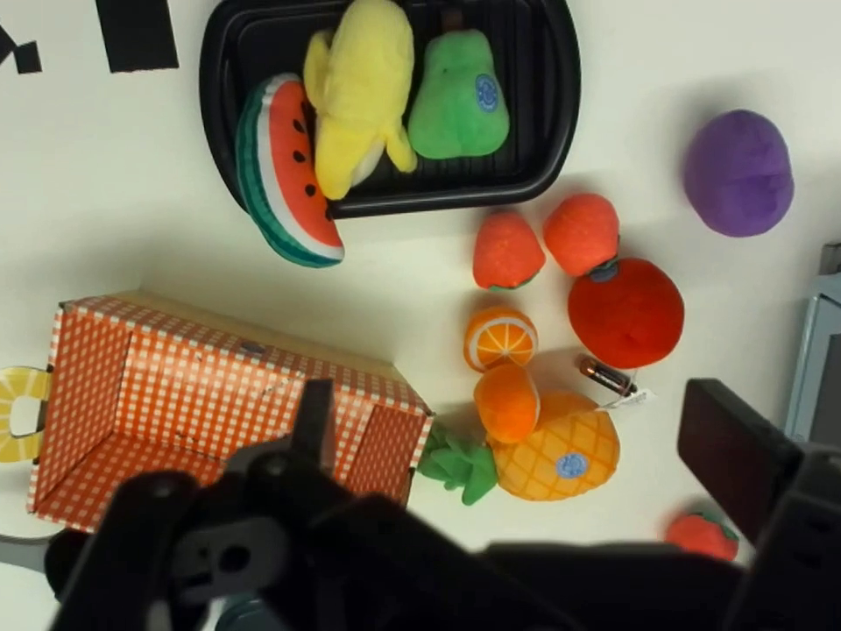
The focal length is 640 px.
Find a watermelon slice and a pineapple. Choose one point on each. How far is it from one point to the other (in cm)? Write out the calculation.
Watermelon slice: pixel (282, 195), depth ≈ 41.6 cm
Pineapple: pixel (554, 465), depth ≈ 47.9 cm
Difference across the image ≈ 27.1 cm
Depth difference = 47.9 − 41.6 = 6.3 cm
Straight-line distance = √(difference across the image² + depth difference²) = √(27.1² + 6.3²) = 27.8 cm
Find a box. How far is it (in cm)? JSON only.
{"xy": [169, 384], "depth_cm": 54.6}
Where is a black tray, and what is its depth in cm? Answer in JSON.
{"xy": [258, 29], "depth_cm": 44.8}
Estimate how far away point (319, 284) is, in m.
0.52
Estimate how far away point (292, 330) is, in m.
0.53
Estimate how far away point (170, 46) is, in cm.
45.7
